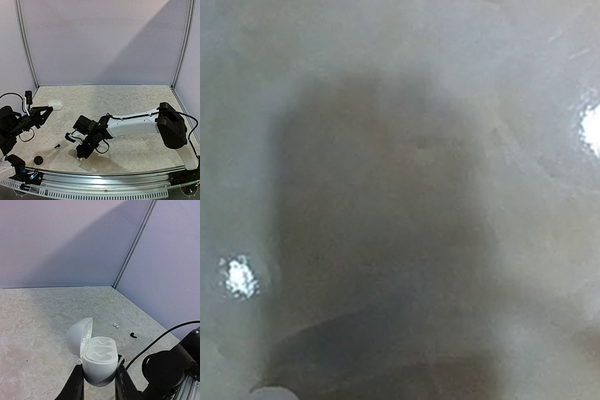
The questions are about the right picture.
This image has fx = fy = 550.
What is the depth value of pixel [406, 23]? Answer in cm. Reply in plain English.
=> About 9.9 cm from the camera.
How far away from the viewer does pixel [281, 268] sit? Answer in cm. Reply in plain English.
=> Estimated at 10.6 cm.
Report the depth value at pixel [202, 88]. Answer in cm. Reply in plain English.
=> Looks like 10.7 cm.
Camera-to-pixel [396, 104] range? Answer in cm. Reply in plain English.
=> Looks like 10.0 cm.
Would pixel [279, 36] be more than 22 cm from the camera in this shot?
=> no
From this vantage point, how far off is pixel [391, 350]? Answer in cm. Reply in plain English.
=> The depth is 10.3 cm.
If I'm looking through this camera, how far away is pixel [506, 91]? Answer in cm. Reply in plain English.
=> Estimated at 9.7 cm.
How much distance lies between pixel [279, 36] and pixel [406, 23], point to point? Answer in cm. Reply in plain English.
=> 2.5 cm
